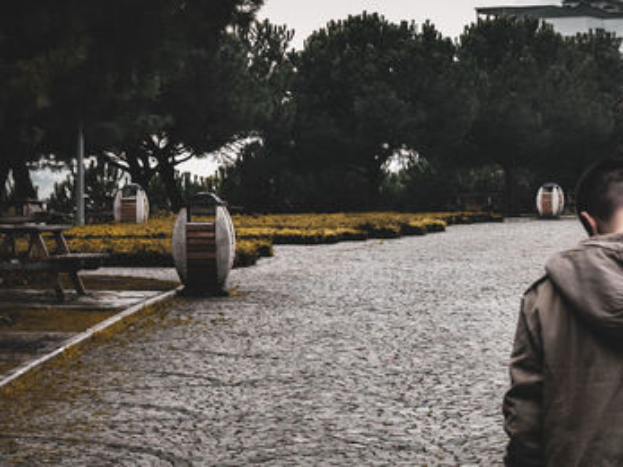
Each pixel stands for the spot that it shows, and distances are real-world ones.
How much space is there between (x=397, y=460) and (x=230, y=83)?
33935mm

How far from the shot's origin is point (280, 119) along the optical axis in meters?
42.7

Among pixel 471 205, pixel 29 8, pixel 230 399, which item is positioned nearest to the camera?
pixel 230 399

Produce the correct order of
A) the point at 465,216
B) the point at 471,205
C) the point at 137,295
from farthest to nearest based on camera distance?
the point at 471,205, the point at 465,216, the point at 137,295

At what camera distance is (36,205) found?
88.9 ft

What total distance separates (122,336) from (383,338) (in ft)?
6.90

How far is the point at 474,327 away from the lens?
9.89 meters

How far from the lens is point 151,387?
23.1ft

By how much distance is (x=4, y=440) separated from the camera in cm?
558

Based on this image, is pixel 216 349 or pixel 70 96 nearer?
pixel 216 349

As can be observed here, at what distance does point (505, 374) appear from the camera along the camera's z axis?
7.48m

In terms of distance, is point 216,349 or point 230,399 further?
point 216,349

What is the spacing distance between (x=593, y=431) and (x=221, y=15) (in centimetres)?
1167

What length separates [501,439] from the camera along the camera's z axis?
559 centimetres

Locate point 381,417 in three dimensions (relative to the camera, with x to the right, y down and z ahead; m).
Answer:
(0.37, 0.97, 6.10)

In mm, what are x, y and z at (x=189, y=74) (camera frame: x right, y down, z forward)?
(-3926, -5107, 37218)

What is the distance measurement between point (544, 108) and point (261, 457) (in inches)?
1768

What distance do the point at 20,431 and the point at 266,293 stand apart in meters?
7.30

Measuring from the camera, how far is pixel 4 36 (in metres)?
9.77

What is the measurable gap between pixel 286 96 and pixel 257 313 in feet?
113

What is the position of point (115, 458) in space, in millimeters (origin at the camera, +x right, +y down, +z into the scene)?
(-882, 1015, 5211)

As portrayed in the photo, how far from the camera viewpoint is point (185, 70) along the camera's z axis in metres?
36.6

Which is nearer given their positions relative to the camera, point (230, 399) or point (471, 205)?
point (230, 399)
